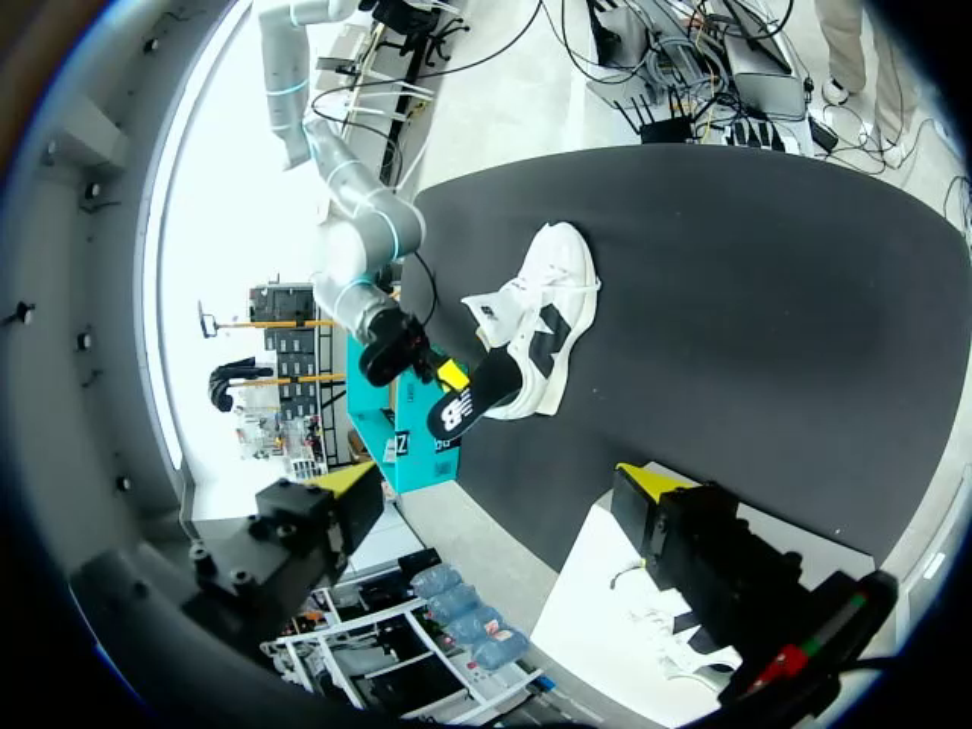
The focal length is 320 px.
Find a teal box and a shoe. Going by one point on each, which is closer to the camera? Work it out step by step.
Teal box: pixel (422, 462), depth ≈ 64.8 cm
Shoe: pixel (541, 310), depth ≈ 40.9 cm
Compare the depths: 40.9 < 64.8
Closer: shoe
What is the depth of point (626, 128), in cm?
99.5
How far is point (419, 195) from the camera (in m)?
0.81
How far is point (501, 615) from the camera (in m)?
1.91
